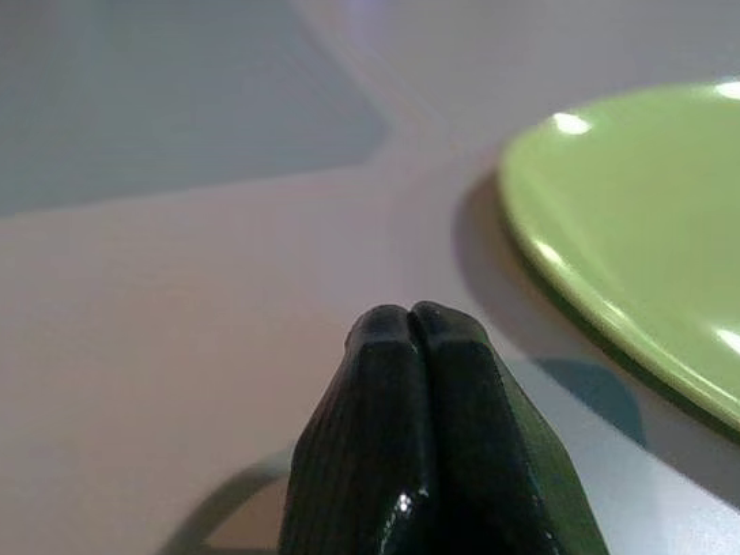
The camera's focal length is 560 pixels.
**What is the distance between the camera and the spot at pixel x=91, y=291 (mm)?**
Looks like 150mm.

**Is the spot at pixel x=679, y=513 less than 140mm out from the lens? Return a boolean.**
true

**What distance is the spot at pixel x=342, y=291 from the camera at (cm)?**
Maybe 15.2cm.

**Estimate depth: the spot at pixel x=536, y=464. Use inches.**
2.4in, roughly.

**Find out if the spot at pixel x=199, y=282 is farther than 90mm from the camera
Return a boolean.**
true

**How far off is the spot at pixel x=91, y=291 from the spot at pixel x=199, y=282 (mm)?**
Approximately 29mm.

